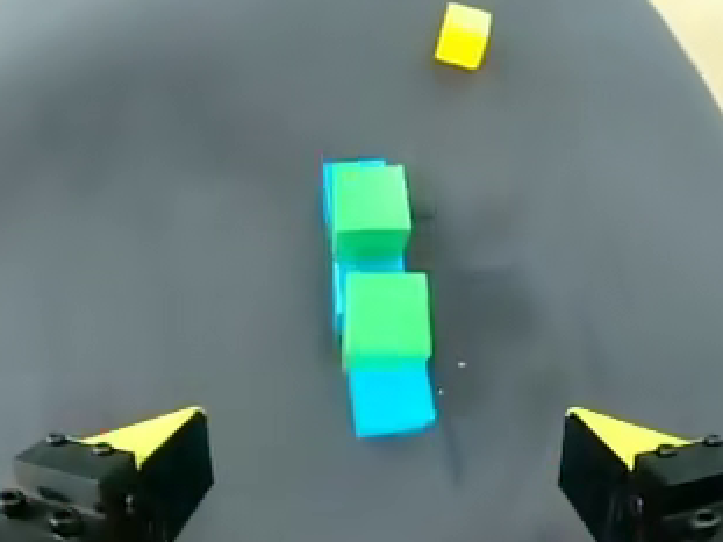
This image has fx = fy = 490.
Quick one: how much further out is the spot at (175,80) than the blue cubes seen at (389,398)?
~0.100 m.
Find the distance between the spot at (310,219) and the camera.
~0.254 m.
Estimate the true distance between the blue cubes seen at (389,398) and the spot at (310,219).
~0.107 m.
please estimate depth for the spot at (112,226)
~0.243 m.
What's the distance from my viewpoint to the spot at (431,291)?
~0.242 m.
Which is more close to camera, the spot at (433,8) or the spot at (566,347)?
The spot at (566,347).
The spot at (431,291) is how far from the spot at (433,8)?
~0.235 m.
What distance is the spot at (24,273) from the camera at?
~0.228 m.
